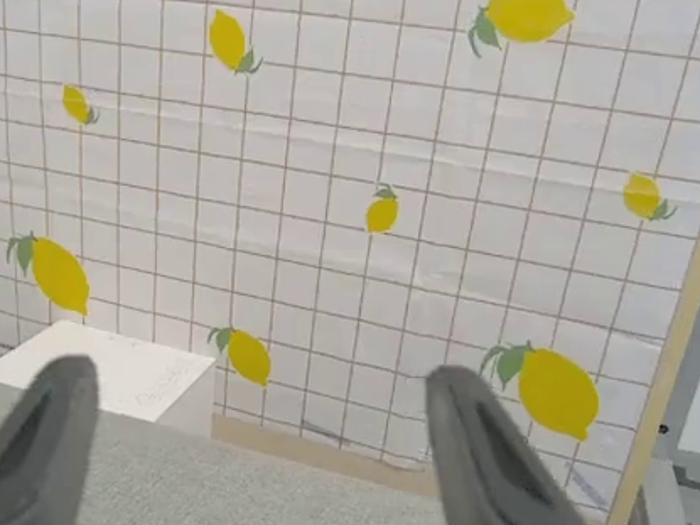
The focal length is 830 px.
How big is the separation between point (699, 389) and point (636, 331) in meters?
0.251

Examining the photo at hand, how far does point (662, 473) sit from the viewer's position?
1016 millimetres

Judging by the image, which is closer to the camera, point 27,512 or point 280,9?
point 27,512

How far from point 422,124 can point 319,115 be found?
10.2 centimetres

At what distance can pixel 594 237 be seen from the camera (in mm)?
809

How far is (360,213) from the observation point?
85.9 cm

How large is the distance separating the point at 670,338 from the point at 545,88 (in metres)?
0.261

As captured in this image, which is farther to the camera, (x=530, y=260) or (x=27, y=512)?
(x=530, y=260)

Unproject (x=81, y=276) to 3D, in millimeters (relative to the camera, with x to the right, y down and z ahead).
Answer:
(-324, 16, 973)

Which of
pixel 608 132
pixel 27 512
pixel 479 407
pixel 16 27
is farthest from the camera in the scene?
pixel 16 27

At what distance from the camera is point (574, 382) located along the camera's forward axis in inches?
33.70

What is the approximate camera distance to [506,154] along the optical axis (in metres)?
0.805

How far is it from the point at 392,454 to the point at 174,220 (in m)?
0.359

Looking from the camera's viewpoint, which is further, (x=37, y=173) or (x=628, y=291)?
(x=37, y=173)

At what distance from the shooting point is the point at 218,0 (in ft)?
2.722

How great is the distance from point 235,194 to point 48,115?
24.0cm

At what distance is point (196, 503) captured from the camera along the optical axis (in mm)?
362

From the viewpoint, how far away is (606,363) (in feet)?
2.764

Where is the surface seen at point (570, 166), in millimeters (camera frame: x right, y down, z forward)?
(197, -86, 795)

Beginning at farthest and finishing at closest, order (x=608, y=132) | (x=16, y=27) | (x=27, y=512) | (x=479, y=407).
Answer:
(x=16, y=27) > (x=608, y=132) > (x=479, y=407) > (x=27, y=512)

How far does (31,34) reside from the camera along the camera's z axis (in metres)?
0.888

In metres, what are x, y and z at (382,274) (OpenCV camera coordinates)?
(0.032, 0.013, 0.873)

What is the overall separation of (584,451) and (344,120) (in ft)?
1.356
